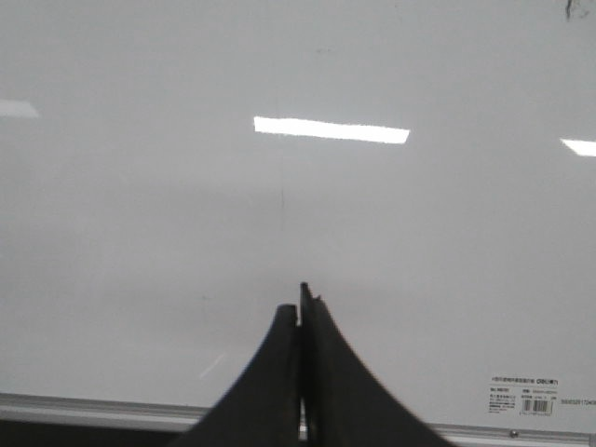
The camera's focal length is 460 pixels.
> State the lateral offset of the whiteboard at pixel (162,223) with respect to the gripper tips. Give it in millimetres. No need to be exact.
left 93
> fingertips to the whiteboard, forward component along the approach axis only, in millimetres? No need to be exact. Digits only.
185
